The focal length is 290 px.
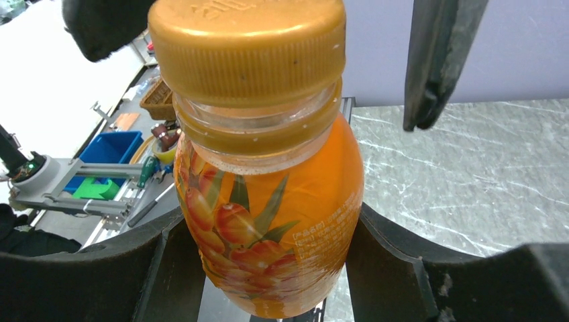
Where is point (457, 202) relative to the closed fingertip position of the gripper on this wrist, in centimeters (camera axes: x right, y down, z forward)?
(31.6, 6.0, 38.3)

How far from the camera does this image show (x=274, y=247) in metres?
0.079

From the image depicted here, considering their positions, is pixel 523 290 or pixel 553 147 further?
pixel 553 147

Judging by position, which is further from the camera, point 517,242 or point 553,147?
point 553,147

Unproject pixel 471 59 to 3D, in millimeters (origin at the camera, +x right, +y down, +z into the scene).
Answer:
(394, -218, 626)

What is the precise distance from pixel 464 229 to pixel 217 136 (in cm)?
55.4

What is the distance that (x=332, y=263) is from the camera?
100mm

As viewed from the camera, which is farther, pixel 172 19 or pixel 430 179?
pixel 430 179

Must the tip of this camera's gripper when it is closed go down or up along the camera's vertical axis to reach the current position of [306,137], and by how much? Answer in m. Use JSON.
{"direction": "up", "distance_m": 0.024}

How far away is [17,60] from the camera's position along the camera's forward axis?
1.965 metres

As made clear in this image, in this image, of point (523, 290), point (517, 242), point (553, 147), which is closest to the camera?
point (523, 290)

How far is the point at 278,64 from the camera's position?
0.163 ft

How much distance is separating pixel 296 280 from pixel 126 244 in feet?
0.167

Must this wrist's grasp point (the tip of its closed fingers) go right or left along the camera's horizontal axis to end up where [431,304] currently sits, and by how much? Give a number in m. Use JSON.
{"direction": "right", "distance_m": 0.033}

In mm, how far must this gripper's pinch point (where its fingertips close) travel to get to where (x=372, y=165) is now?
520

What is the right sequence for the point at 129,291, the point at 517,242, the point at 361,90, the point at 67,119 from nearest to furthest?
the point at 129,291 → the point at 517,242 → the point at 361,90 → the point at 67,119

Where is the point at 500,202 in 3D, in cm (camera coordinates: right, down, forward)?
(37.5, 7.6, 51.4)

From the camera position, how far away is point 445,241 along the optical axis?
0.495 metres

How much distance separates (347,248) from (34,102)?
2.688 metres

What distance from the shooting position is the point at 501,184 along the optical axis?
0.535 metres

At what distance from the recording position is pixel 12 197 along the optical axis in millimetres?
799

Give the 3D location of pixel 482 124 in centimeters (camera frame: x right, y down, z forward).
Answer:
(42.3, -7.7, 63.3)

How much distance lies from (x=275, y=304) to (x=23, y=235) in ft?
3.369

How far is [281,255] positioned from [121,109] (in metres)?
3.044

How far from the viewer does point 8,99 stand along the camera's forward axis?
6.209ft

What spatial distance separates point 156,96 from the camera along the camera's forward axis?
951mm

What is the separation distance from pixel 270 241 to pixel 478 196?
0.575 metres
